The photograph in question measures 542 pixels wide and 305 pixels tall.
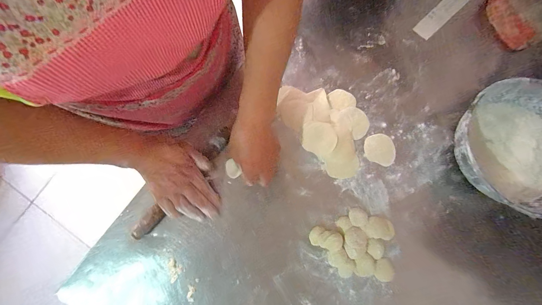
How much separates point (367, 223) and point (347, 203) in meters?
0.049

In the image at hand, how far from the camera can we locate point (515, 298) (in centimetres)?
46.9

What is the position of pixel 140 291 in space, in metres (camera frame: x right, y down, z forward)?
(-0.230, 0.244, 0.435)

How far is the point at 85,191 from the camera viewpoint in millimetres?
1439

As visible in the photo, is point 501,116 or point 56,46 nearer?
point 56,46

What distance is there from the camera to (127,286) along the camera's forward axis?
1.430 ft

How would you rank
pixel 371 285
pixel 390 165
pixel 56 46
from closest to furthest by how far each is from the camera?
pixel 56 46
pixel 371 285
pixel 390 165

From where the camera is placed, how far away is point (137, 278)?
441 millimetres

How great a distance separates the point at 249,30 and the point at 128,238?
41.4 cm

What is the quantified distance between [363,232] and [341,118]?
0.708 ft

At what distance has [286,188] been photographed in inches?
18.77

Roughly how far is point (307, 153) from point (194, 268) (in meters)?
0.293

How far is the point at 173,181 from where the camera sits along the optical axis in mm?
417

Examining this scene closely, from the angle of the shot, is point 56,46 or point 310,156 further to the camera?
point 310,156

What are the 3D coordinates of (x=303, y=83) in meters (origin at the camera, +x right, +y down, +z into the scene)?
(0.065, -0.138, 0.498)

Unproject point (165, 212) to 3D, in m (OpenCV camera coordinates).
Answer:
(-0.185, 0.105, 0.434)

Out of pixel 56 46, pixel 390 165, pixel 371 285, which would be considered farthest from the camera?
pixel 390 165

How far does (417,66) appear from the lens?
19.88 inches

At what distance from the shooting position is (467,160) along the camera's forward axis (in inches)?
15.87

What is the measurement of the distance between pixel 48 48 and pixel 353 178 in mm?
445

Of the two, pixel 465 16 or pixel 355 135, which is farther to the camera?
pixel 465 16

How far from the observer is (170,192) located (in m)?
0.421

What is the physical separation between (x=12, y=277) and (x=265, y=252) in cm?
186.7
